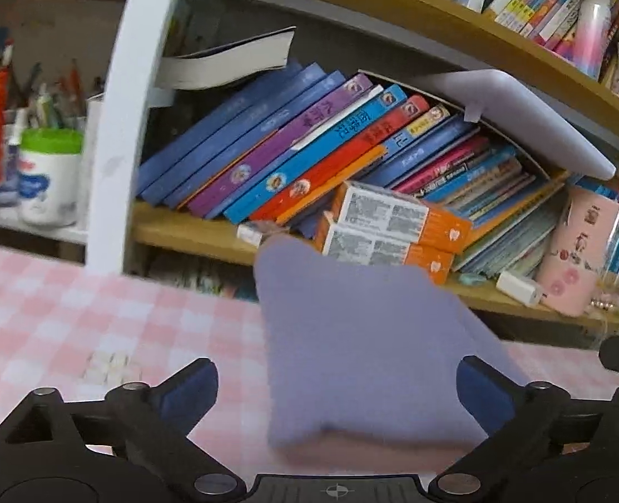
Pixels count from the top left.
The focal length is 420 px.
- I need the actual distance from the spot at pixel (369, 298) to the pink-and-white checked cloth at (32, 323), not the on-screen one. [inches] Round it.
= 10
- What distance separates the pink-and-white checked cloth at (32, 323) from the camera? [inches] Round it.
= 10
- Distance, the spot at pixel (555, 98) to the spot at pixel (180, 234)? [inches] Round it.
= 20
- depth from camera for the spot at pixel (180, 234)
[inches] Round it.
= 15
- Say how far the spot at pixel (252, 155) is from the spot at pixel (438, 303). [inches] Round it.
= 10
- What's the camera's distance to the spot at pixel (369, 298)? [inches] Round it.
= 12
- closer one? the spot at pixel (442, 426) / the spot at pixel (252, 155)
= spot at pixel (442, 426)
